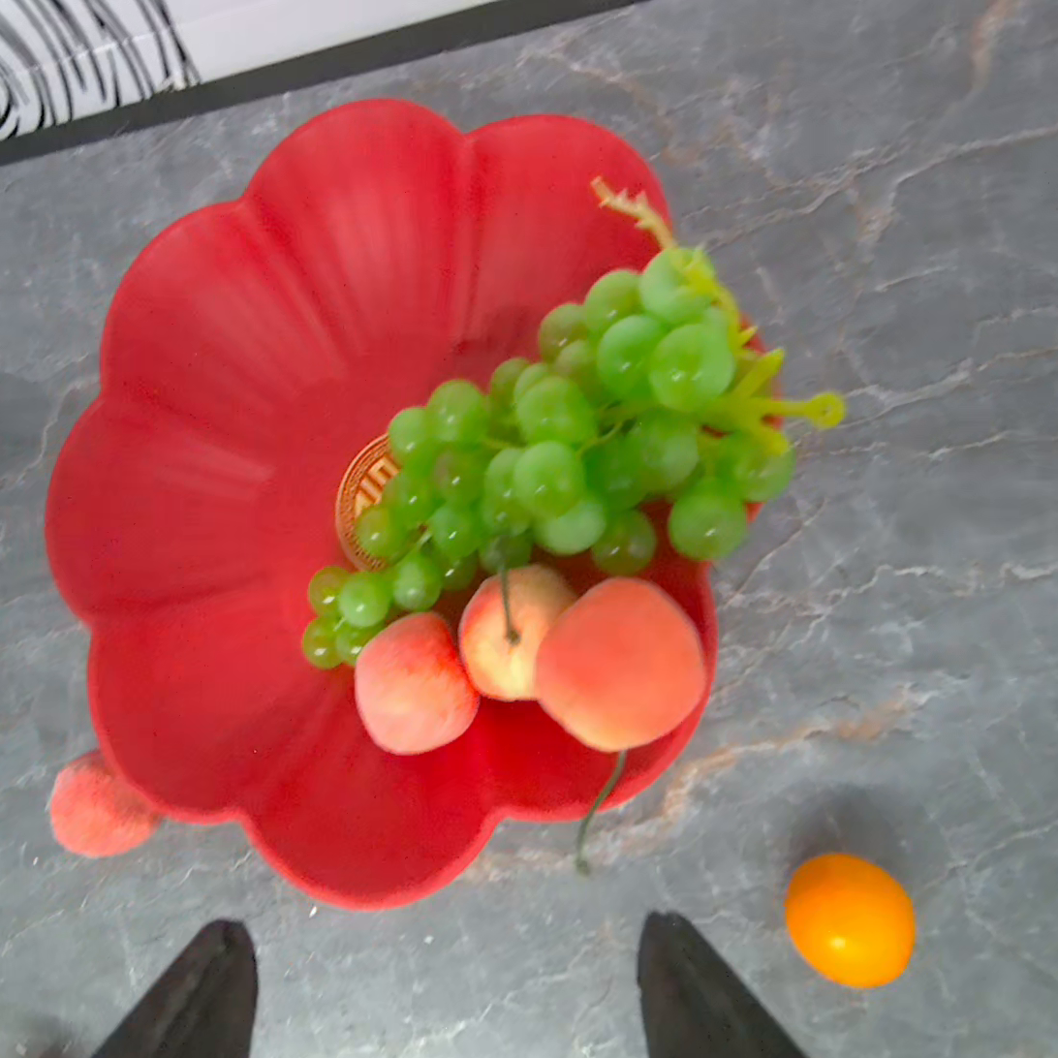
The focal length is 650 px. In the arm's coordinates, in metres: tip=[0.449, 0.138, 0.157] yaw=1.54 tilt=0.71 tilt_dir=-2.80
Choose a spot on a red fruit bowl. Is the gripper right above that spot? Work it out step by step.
Red fruit bowl: pixel (258, 403)
Spot straight below the gripper: (537, 832)
Error right in the image ≈ -0.122 m
Error up in the image ≈ 0.154 m
Image right, in the arm's axes = (cos(yaw), sin(yaw)) = (cos(1.54), sin(1.54)) = (0.031, 1.000)
Image up, in the arm's axes = (-sin(yaw), cos(yaw)) = (-1.000, 0.031)
Move = error right · image right + error up · image up = -0.122 · (0.031, 1.000) + 0.154 · (-1.000, 0.031) = (-0.158, -0.117) m
Goal = tip + move = (0.449, 0.138) + (-0.158, -0.117) = (0.291, 0.021) m
Distance to move = √((-0.158)² + (-0.117)²) = 0.197 m
Lined up (within 0.02 m)? 0.197 ≥ 0.02, so no
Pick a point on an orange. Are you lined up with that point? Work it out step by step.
Orange: pixel (849, 918)
Spot straight below the gripper: (537, 832)
Error right in the image ≈ 0.082 m
Error up in the image ≈ -0.022 m
Image right, in the arm's axes = (cos(yaw), sin(yaw)) = (cos(1.54), sin(1.54)) = (0.031, 1.000)
Image up, in the arm's axes = (-sin(yaw), cos(yaw)) = (-1.000, 0.031)
Move = error right · image right + error up · image up = 0.082 · (0.031, 1.000) + (-0.022) · (-1.000, 0.031) = (0.025, 0.081) m
Goal = tip + move = (0.449, 0.138) + (0.025, 0.081) = (0.474, 0.219) m
Distance to move = √(0.025² + 0.081²) = 0.085 m
Lined up (within 0.02 m)? 0.085 ≥ 0.02, so no
